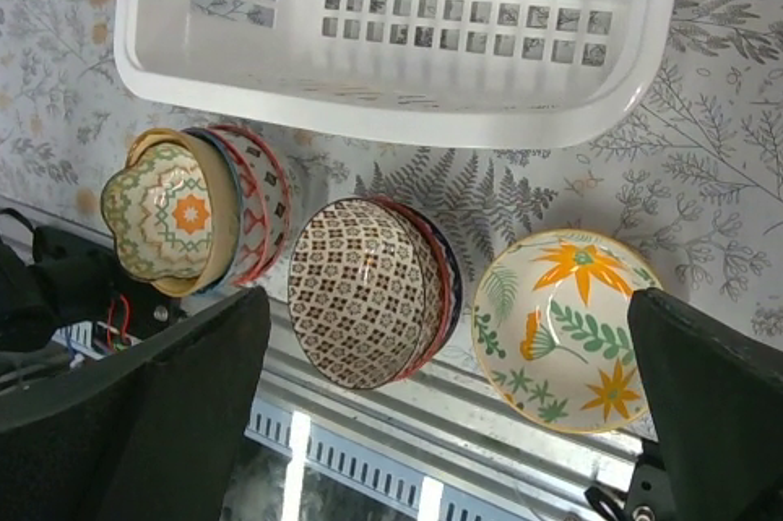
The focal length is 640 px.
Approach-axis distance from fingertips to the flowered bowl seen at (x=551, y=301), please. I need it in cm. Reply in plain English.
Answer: The remaining forward travel before the fingers are even with the flowered bowl seen at (x=551, y=301) is 13.7 cm.
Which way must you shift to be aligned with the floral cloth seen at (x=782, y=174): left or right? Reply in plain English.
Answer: In this image, the floral cloth seen at (x=782, y=174) sits on the gripper's right.
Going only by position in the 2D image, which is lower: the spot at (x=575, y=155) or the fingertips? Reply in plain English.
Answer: The fingertips are lower in the 2D image.
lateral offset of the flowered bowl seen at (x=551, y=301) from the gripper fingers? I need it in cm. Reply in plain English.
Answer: Relative to the jaws, the side-to-side position of the flowered bowl seen at (x=551, y=301) is 6.7 cm right.
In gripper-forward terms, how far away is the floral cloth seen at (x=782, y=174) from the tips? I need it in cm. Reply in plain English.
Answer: The floral cloth seen at (x=782, y=174) lies ahead of the gripper tips, along the gripper axis, by 16.6 cm.
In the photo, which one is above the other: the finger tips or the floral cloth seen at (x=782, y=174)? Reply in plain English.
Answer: In the photo, the floral cloth seen at (x=782, y=174) is above the finger tips.
